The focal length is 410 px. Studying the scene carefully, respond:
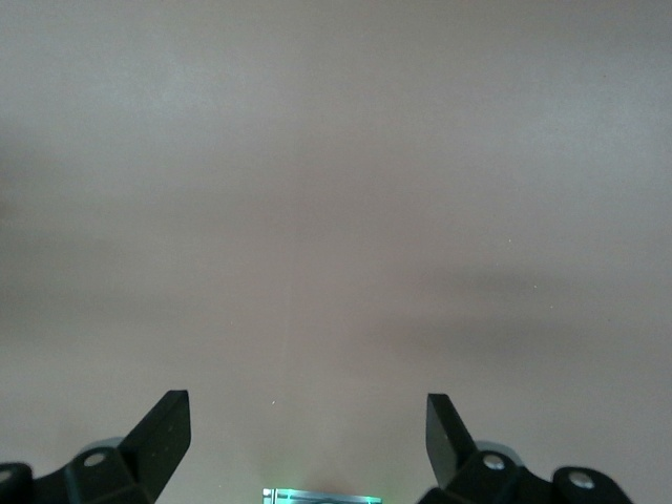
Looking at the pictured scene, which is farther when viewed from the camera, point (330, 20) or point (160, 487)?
point (330, 20)

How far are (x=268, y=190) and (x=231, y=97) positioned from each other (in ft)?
0.424

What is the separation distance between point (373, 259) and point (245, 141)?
238 mm

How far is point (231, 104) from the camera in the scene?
1.743ft

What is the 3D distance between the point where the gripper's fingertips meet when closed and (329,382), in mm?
473

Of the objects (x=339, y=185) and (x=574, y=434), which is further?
(x=574, y=434)

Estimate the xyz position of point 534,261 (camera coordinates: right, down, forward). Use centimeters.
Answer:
(27.9, 1.2, 57.5)

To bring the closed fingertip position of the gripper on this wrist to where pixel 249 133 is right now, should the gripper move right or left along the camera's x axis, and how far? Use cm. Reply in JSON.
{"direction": "left", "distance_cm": 10.8}

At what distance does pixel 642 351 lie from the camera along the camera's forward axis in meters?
0.603

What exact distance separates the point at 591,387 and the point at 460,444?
633 millimetres

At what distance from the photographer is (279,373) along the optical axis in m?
0.614

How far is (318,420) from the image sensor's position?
63.1 centimetres

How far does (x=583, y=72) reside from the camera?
521 mm

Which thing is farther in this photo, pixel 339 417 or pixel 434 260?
pixel 339 417

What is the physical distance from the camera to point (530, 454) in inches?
25.26

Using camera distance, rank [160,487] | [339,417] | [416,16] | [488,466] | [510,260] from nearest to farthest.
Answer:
[488,466] → [160,487] → [416,16] → [510,260] → [339,417]

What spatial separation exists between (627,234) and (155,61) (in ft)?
2.234

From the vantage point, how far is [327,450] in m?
0.643

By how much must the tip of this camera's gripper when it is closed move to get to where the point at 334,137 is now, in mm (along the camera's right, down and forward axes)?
(5, -215, 376)

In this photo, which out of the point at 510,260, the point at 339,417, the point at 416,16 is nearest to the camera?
the point at 416,16

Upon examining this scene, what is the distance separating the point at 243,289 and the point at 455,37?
44.0cm

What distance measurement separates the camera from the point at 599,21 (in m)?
0.507

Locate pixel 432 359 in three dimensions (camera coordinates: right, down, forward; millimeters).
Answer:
(140, 159, 608)

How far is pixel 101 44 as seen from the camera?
20.33 inches

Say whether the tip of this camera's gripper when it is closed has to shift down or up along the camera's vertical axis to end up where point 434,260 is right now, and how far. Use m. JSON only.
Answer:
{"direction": "up", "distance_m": 0.049}

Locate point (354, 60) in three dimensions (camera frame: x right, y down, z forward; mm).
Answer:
(20, -248, 519)

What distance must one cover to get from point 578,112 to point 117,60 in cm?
60.6
